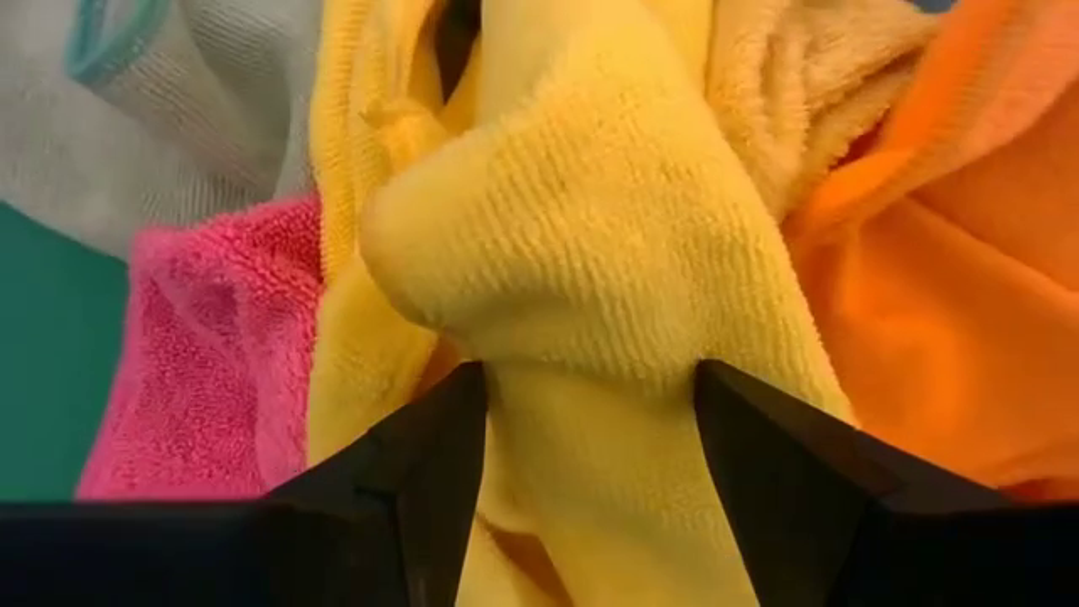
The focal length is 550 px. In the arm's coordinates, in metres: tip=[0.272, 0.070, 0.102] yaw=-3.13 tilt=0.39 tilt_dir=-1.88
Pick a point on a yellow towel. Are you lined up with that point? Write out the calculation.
Yellow towel: pixel (589, 253)
Spot straight below the gripper: (587, 394)
Gap right in the image ≈ -0.004 m
Gap up in the image ≈ 0.026 m
Image right, in the arm's axes = (cos(yaw), sin(yaw)) = (cos(-3.13), sin(-3.13)) = (-1.000, -0.012)
Image up, in the arm's axes = (-sin(yaw), cos(yaw)) = (0.012, -1.000)
Move = gap right × image right + gap up × image up = -0.004 × (-1.000, -0.012) + 0.026 × (0.012, -1.000) = (0.004, -0.026) m
New position = tip + move = (0.272, 0.070) + (0.004, -0.026) = (0.276, 0.044) m
Distance to move = √(0.004² + (-0.026)²) = 0.026 m
Lined up (within 0.02 m)? 0.026 ≥ 0.02, so no
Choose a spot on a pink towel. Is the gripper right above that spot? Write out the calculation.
Pink towel: pixel (213, 353)
Spot straight below the gripper: (587, 394)
Gap right in the image ≈ -0.100 m
Gap up in the image ≈ 0.002 m
Image right, in the arm's axes = (cos(yaw), sin(yaw)) = (cos(-3.13), sin(-3.13)) = (-1.000, -0.012)
Image up, in the arm's axes = (-sin(yaw), cos(yaw)) = (0.012, -1.000)
Move = gap right × image right + gap up × image up = -0.100 × (-1.000, -0.012) + 0.002 × (0.012, -1.000) = (0.100, -0.001) m
New position = tip + move = (0.272, 0.070) + (0.100, -0.001) = (0.372, 0.069) m
Distance to move = √(0.100² + (-0.001)²) = 0.100 m
Lined up (within 0.02 m)? 0.100 ≥ 0.02, so no
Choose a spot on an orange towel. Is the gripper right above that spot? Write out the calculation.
Orange towel: pixel (944, 268)
Spot straight below the gripper: (587, 394)
Gap right in the image ≈ 0.116 m
Gap up in the image ≈ 0.029 m
Image right, in the arm's axes = (cos(yaw), sin(yaw)) = (cos(-3.13), sin(-3.13)) = (-1.000, -0.012)
Image up, in the arm's axes = (-sin(yaw), cos(yaw)) = (0.012, -1.000)
Move = gap right × image right + gap up × image up = 0.116 × (-1.000, -0.012) + 0.029 × (0.012, -1.000) = (-0.116, -0.030) m
New position = tip + move = (0.272, 0.070) + (-0.116, -0.030) = (0.156, 0.040) m
Distance to move = √((-0.116)² + (-0.030)²) = 0.120 m
Lined up (within 0.02 m)? 0.120 ≥ 0.02, so no
